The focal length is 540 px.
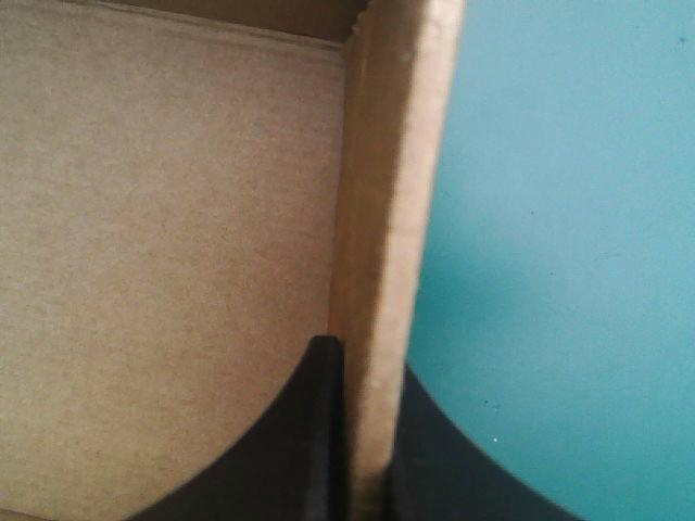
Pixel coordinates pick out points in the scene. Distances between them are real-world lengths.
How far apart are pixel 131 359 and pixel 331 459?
0.110 m

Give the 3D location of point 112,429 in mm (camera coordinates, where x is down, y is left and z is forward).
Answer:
(64, 77, 179)

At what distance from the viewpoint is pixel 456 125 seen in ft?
0.542

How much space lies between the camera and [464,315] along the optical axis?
0.172m

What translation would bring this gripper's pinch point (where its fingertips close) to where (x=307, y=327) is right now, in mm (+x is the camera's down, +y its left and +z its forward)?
(-3, 14, 48)

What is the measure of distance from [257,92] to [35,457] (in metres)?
0.143

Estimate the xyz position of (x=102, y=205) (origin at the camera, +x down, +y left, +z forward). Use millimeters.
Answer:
(-9, 75, 167)

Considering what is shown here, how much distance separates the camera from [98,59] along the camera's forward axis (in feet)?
0.521

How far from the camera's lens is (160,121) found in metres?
0.161

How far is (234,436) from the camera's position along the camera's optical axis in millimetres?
177

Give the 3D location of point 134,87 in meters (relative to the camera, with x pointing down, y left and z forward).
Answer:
(-0.044, 0.063, 0.160)

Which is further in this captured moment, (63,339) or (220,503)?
(63,339)

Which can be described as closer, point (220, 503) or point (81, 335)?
point (220, 503)

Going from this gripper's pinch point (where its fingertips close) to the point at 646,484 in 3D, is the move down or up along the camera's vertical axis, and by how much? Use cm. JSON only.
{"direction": "down", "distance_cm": 4.9}

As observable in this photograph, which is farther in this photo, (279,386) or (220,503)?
(279,386)

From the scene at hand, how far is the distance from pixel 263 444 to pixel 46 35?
5.61 inches

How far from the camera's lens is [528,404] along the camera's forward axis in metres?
0.175

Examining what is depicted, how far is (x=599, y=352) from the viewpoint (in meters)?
0.171

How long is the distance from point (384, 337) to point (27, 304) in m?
0.146

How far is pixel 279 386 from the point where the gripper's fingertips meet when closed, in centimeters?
5.9

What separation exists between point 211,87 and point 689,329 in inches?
6.44

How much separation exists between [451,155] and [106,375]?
0.430 ft

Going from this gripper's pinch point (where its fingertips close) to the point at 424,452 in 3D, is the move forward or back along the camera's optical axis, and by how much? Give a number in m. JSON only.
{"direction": "back", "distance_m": 0.047}

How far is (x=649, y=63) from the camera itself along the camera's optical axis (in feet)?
0.521

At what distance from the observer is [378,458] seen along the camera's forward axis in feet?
0.250
